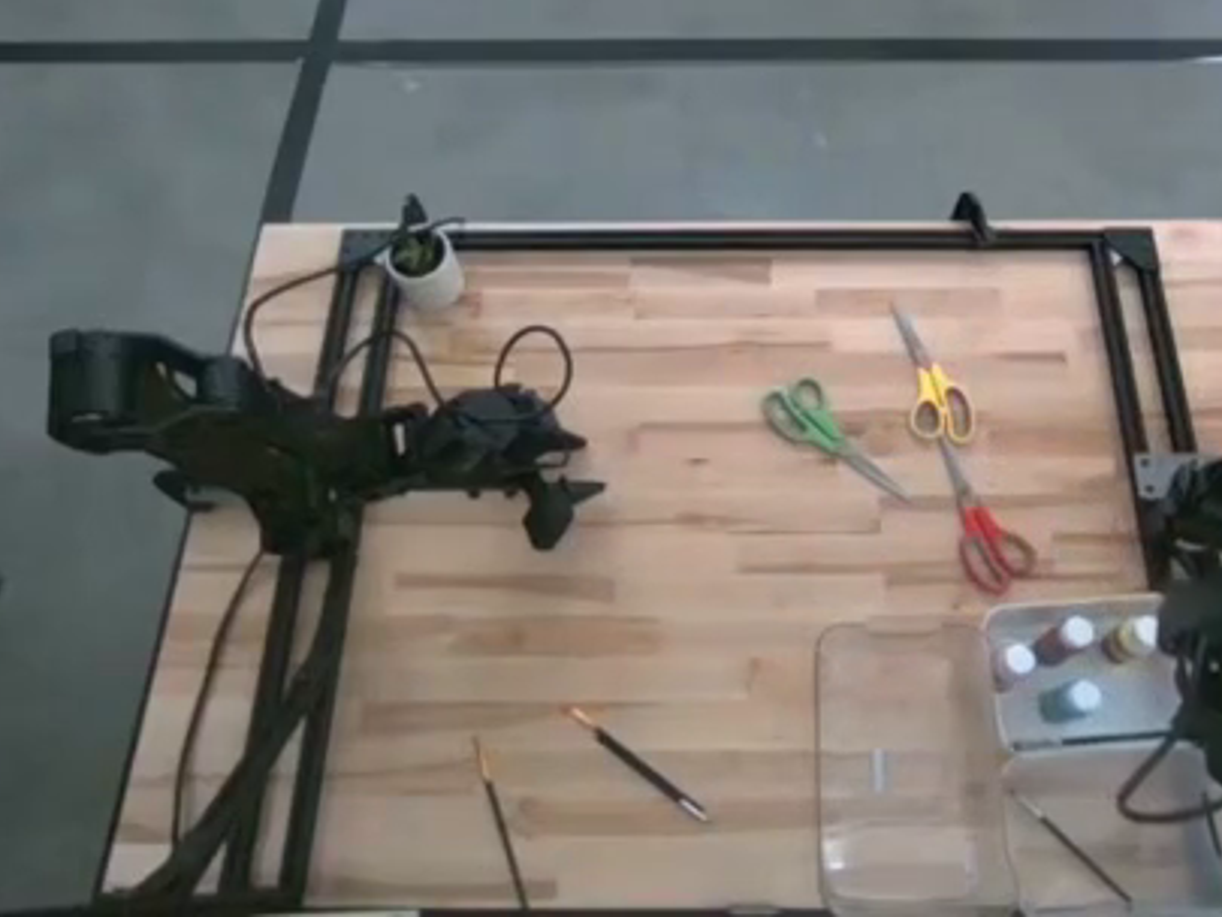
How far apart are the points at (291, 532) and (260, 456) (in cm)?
9.4
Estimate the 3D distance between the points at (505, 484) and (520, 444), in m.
0.05
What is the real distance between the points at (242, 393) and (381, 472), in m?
0.17
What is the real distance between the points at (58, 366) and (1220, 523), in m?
0.96
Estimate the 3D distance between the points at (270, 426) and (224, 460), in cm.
7.4
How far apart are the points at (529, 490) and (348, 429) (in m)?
0.20
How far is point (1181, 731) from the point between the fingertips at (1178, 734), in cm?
1.6
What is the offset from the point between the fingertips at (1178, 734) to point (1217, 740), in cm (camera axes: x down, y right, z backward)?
-3.7, -2.7, 11.0
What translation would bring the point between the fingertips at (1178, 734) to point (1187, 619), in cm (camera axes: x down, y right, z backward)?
-10.7, -3.3, 8.1
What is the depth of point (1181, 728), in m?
0.70
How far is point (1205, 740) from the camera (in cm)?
62.2
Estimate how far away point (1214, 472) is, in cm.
89.6
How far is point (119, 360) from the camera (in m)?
0.69
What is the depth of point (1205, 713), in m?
0.65
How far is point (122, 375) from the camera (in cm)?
69.0
